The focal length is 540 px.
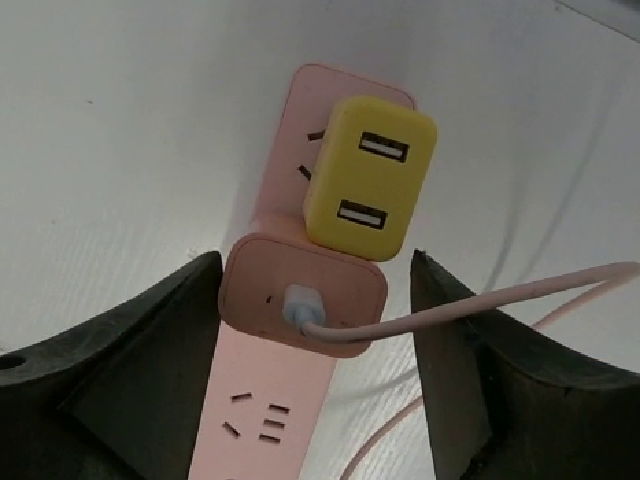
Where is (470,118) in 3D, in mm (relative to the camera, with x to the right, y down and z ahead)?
(57, -46, 200)

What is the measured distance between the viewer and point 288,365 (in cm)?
19.5

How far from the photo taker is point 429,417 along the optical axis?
0.122 m

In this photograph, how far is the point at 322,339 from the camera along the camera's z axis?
0.419 ft

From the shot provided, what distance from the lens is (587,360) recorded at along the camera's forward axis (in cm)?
7.9

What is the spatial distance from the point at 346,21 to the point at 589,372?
0.158 metres

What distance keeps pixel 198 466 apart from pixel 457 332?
0.146m

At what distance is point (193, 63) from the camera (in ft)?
0.642

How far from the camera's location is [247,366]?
0.638 ft

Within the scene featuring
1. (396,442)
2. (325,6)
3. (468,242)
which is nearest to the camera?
(325,6)

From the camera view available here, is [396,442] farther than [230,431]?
Yes

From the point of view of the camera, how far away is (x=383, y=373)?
22.4 centimetres

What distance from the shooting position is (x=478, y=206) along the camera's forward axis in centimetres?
20.8

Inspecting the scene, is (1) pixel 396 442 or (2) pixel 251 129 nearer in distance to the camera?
(2) pixel 251 129

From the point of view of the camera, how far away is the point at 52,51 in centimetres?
19.4

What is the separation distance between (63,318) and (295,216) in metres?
0.110

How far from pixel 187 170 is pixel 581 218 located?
156 millimetres

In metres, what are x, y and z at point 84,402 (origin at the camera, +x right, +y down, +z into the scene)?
(-0.031, 0.021, 0.072)

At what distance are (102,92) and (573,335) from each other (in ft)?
0.688

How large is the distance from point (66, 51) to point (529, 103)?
0.174 metres

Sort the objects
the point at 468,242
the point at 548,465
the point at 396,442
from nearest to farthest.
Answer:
the point at 548,465, the point at 468,242, the point at 396,442

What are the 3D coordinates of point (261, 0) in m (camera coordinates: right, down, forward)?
(-0.021, -0.087, 0.190)

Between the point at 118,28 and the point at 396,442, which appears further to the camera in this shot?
the point at 396,442
